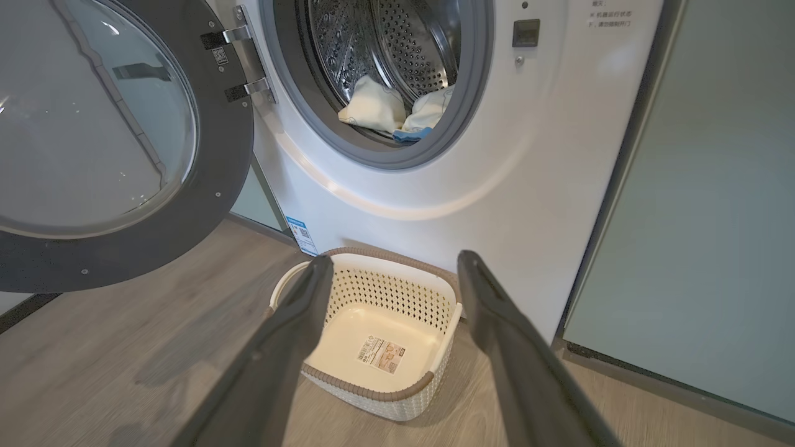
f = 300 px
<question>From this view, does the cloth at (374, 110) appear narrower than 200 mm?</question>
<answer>yes</answer>
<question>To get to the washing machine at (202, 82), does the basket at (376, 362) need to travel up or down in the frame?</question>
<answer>up</answer>
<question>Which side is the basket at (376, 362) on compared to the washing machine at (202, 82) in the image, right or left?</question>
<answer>right</answer>
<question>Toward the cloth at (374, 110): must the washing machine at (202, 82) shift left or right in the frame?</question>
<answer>right</answer>
